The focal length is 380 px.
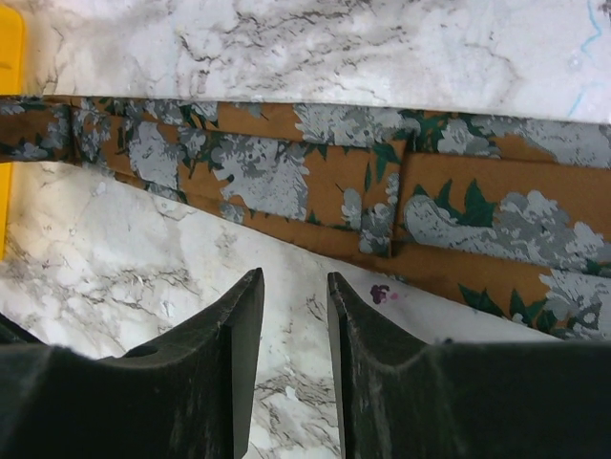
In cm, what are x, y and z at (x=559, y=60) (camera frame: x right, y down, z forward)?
(8.0, -5.4, 11.7)

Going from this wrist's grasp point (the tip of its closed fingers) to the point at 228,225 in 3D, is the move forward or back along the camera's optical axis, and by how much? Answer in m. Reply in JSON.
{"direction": "forward", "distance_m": 0.049}

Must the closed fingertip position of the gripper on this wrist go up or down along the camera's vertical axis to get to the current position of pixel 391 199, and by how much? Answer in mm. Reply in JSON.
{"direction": "up", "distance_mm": 32}

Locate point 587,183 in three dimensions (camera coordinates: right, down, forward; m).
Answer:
(0.085, -0.015, 0.113)

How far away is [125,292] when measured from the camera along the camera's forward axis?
0.840 ft

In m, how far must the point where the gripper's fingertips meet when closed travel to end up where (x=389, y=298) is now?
0.042

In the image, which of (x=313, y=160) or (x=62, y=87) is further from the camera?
(x=62, y=87)

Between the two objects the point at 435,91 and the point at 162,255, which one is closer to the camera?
the point at 435,91

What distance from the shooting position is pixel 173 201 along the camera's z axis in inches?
8.58

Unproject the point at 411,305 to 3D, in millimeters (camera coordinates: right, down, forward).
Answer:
(42, 30, 153)

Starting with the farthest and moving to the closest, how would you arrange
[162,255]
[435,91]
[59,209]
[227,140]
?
1. [59,209]
2. [162,255]
3. [227,140]
4. [435,91]

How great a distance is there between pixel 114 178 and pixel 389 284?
19.3 cm

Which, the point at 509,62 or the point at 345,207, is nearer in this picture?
the point at 509,62

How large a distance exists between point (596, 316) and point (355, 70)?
0.401 ft

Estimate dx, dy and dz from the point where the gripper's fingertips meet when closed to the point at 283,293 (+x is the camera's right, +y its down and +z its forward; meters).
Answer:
(-0.007, 0.011, 0.037)

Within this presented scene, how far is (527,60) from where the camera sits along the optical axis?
12.1 centimetres

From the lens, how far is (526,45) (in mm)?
121

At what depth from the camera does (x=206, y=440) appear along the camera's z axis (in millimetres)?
72

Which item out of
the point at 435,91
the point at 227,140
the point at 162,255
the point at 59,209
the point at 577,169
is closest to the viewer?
the point at 577,169

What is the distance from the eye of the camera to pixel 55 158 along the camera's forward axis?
24.5 centimetres

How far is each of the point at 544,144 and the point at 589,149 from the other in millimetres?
12

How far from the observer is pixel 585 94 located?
11.5cm

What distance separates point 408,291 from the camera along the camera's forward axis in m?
0.153

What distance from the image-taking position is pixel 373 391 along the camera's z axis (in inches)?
1.95

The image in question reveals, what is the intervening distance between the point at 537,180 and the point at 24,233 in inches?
15.01

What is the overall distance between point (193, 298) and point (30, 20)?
241 millimetres

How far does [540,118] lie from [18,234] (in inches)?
15.54
